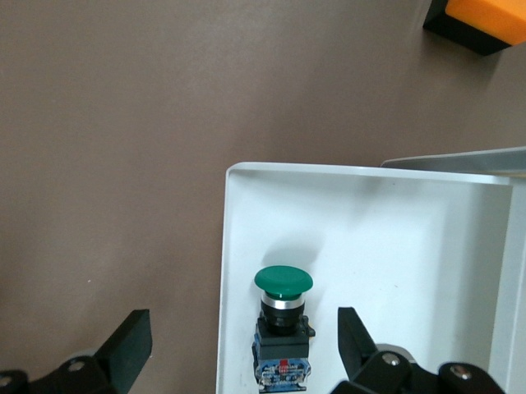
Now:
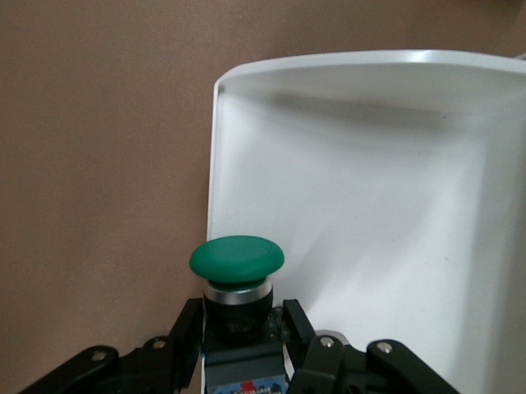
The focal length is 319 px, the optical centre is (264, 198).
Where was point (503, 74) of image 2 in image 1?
[435, 181]
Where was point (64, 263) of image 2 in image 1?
[134, 287]
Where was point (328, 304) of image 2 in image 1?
[330, 322]
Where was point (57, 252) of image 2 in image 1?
[130, 279]
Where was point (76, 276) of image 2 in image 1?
[142, 296]
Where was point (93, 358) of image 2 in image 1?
on the gripper
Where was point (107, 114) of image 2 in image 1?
[165, 178]
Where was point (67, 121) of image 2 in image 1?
[138, 184]
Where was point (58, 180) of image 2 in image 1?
[131, 226]
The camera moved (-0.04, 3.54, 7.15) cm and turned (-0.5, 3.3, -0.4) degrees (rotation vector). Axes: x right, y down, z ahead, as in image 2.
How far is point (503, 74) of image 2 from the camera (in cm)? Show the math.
In image 1: (435, 181)
Lens distortion: small
With the camera's turn undone = (435, 181) rotated by (0.5, -3.3, 0.4) degrees = (412, 180)
Parallax in y = 180 - 74 = 106 px
Pixels from centre = 180 - 198 = -18 px
Depth = (focal length * move down - pixels from centre * move ahead) / parallax = (319 * 3.54 - (-18) * 7.15) / 106 = (1129.26 - (-128.7)) / 106 = 1257.96 / 106 = 11.9 cm
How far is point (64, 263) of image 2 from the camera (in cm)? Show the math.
In image 1: (134, 287)
Lens distortion: small
With the camera's turn undone = (134, 287) rotated by (0.5, -3.3, 0.4) degrees = (112, 285)
Parallax in x = 112 - 64 = 48 px
Pixels from centre = 112 - 264 = -152 px
Depth = (focal length * move right - pixels from centre * move ahead) / parallax = (319 * (-0.04) - (-152) * 7.15) / 48 = (-12.76 - (-1086.8)) / 48 = 1074.04 / 48 = 22.4 cm
